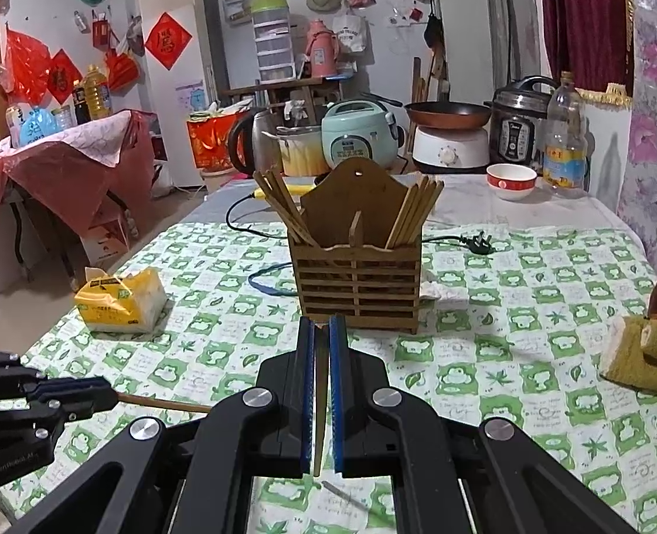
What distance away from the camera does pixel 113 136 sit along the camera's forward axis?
5.082 feet

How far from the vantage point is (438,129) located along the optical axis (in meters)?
0.877

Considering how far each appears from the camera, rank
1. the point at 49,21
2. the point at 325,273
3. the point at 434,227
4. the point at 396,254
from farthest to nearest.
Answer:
the point at 49,21, the point at 434,227, the point at 325,273, the point at 396,254

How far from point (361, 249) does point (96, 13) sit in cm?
323.9

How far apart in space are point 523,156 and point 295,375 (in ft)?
3.150

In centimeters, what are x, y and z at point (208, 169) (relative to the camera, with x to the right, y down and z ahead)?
(-74.5, -59.4, 209.7)

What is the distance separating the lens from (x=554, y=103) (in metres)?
0.655

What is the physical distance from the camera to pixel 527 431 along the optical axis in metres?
0.278

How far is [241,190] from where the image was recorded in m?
0.960

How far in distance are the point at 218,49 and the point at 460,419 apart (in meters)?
2.769

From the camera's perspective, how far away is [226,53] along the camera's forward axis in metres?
2.321

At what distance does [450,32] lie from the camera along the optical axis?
71.39 inches

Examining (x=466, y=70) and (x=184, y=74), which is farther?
(x=184, y=74)

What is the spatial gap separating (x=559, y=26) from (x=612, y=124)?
0.370 metres

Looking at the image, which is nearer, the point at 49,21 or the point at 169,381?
the point at 169,381

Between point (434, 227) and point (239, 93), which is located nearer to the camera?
point (434, 227)

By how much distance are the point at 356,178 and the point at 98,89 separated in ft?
6.013

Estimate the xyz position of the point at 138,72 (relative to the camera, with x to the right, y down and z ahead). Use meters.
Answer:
(-1.608, -1.601, 2.404)

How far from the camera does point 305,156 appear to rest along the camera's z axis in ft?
3.456

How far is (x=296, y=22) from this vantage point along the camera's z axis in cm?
210.4

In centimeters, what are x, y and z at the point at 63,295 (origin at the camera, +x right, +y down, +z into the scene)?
(-139.6, 18.4, 152.6)

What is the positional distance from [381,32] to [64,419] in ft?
8.454

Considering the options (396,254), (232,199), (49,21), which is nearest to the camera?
(396,254)
